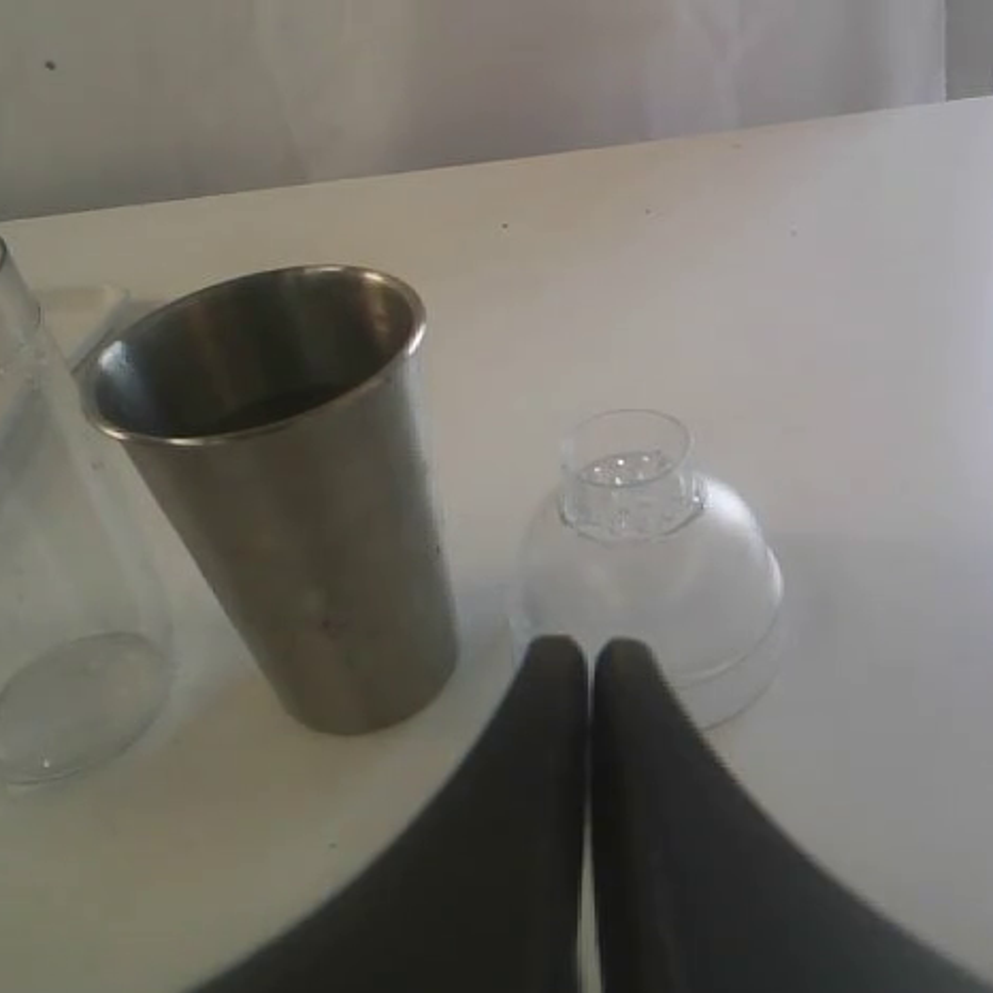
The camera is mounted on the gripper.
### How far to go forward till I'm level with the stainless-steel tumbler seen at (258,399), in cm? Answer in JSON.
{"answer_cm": 20.6}

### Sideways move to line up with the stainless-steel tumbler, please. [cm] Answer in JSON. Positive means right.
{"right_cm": -9.5}

